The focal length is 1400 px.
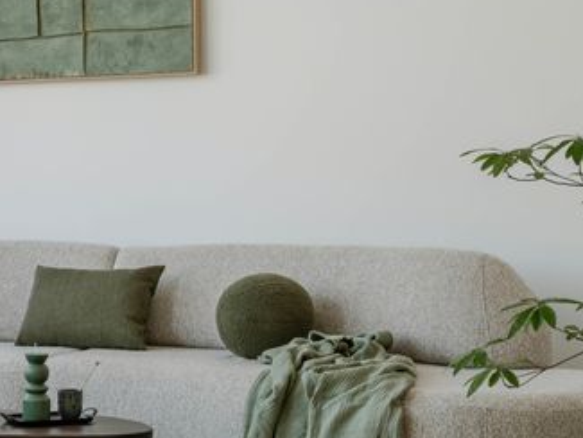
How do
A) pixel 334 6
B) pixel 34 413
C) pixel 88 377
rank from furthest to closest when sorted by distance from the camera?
pixel 334 6 > pixel 88 377 > pixel 34 413

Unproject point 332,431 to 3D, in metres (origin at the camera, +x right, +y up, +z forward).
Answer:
(0.11, -0.56, 3.75)

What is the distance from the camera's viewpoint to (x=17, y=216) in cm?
544

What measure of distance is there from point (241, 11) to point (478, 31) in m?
0.87

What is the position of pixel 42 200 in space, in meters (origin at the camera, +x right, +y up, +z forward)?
(-0.97, 0.07, 5.41)

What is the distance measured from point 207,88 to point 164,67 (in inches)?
7.2

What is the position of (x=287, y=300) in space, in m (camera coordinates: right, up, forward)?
(-0.01, -0.25, 4.34)

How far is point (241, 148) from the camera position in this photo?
17.0 feet

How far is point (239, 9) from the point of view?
519 centimetres

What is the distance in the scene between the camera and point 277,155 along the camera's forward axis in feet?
16.9

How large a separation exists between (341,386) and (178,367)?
0.60 meters

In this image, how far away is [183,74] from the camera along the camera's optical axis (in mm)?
5216

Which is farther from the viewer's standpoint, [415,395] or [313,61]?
[313,61]

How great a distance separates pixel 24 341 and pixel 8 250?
47 centimetres

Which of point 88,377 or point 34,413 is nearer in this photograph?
point 34,413

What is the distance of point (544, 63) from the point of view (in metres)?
4.87

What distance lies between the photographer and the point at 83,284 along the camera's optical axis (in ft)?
15.4

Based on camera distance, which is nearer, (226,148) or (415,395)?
(415,395)

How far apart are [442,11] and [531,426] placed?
1.81 meters

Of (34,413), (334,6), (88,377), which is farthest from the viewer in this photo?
(334,6)

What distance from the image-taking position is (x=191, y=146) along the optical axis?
17.2ft

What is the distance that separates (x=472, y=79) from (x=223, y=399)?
1.57m

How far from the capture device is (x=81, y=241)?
5.32 m
